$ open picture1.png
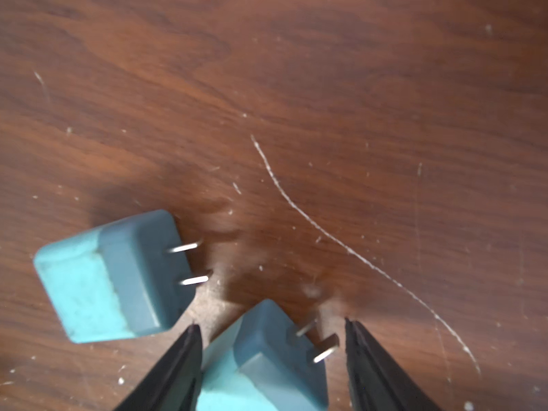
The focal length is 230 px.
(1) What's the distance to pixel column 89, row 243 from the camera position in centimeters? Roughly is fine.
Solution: 7
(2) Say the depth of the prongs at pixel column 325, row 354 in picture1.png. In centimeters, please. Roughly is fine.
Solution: 9
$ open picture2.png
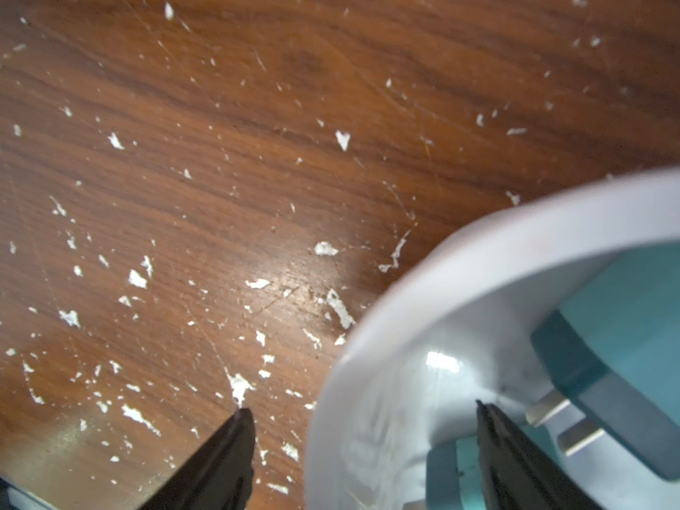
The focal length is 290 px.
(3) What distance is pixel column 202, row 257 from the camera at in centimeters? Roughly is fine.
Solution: 13
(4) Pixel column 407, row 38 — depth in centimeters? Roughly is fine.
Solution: 9
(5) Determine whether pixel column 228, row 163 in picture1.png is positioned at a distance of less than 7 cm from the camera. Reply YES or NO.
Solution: NO.
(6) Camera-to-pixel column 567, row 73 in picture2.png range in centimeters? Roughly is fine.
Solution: 8
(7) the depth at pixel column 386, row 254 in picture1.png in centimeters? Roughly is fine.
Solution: 10
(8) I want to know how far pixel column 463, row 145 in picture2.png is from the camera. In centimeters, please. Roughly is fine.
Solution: 9
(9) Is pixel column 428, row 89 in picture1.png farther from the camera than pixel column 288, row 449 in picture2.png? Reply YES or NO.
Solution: NO.
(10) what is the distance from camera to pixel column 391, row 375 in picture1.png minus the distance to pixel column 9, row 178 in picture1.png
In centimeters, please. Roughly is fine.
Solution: -3
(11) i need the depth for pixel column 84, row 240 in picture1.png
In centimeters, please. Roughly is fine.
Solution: 7
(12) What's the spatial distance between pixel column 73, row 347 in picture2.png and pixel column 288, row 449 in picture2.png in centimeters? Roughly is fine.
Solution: 14
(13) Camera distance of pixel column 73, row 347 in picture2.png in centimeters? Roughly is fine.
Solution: 17
